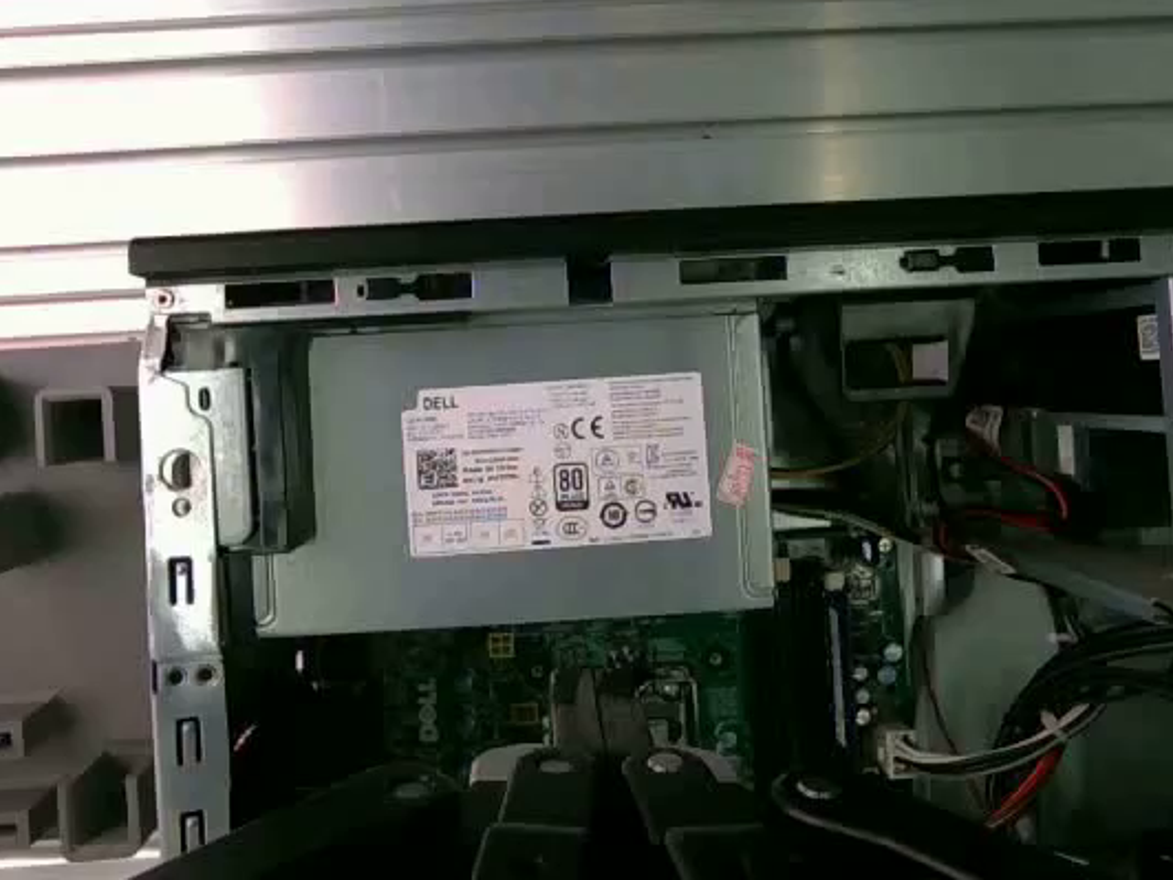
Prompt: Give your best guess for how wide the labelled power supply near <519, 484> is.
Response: Around 7.5 cm, I'd say.

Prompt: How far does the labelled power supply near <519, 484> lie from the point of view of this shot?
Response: The labelled power supply near <519, 484> sits about 22.3 cm away.

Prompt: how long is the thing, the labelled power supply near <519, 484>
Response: Best guess, 10.6 cm.

